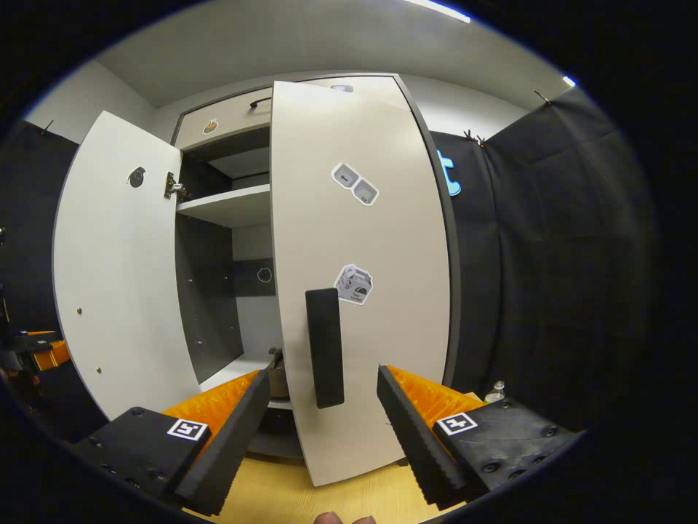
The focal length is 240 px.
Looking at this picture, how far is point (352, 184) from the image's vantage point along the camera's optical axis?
0.294 m

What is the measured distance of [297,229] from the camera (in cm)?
26.8

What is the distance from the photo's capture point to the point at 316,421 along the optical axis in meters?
0.260

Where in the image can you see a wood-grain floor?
(286, 495)

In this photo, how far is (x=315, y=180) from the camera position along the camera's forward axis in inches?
10.97

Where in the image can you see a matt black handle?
[325,347]

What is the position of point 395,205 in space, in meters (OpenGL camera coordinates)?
(0.067, 0.088, -0.312)

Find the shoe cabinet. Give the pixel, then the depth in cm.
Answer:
(227, 207), 41.4 cm

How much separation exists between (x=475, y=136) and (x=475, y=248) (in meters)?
0.780

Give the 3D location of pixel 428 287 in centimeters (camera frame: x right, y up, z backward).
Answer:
(11.5, -4.0, -31.9)

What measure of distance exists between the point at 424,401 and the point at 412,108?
19.42 inches

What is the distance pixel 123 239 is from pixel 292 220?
0.262m

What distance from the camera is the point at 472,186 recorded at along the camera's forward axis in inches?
38.98

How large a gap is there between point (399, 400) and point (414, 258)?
0.797 ft

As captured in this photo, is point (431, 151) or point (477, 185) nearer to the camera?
point (431, 151)

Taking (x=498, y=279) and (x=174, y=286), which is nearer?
(x=174, y=286)

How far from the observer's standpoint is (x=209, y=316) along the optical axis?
0.470 m

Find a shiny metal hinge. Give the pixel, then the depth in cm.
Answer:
(173, 187), 32.7 cm

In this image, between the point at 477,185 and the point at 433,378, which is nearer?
the point at 433,378

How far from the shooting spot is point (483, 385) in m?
0.958

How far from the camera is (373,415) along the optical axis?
287 millimetres
